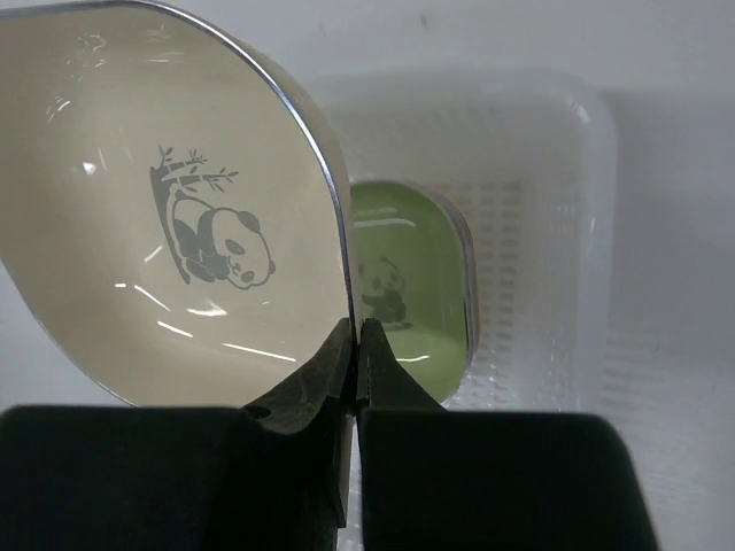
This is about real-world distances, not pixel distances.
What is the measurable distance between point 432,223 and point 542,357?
127mm

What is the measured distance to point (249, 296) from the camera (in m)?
0.18

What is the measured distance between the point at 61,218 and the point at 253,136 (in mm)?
101

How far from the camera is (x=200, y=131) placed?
158mm

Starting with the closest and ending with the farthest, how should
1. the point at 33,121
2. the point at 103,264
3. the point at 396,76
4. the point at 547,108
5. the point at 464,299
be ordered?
the point at 33,121 → the point at 103,264 → the point at 464,299 → the point at 547,108 → the point at 396,76

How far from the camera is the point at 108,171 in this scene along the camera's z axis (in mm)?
183

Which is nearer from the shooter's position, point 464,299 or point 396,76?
point 464,299

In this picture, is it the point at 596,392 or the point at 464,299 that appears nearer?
the point at 464,299

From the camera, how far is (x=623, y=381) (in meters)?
0.29

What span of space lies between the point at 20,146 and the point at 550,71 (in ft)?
0.92

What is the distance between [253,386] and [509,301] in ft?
0.63

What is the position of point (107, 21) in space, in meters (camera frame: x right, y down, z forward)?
(-0.086, -0.080, 0.142)

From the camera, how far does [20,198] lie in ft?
0.57

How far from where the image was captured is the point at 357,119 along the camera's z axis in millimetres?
329

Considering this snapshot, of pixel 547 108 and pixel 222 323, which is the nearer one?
pixel 222 323

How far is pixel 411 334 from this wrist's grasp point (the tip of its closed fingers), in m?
0.15

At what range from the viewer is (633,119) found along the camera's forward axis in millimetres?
269

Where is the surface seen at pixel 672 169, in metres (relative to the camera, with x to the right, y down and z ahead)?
(0.176, -0.061, 0.266)

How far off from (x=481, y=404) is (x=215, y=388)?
0.684 ft

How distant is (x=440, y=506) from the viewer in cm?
3.0

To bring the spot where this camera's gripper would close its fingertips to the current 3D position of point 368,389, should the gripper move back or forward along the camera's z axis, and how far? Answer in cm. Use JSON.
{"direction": "back", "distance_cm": 6.3}

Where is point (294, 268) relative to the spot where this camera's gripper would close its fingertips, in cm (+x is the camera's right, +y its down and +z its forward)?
(-2.4, -2.1, 1.5)

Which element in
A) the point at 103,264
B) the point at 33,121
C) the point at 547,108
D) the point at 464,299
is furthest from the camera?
the point at 547,108

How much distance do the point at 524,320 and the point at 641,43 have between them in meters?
0.18

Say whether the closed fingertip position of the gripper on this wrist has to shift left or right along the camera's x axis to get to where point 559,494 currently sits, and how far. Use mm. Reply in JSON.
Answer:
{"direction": "right", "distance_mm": 18}

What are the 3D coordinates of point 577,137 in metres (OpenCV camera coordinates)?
(0.125, -0.085, 0.282)

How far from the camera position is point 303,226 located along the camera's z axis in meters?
0.15
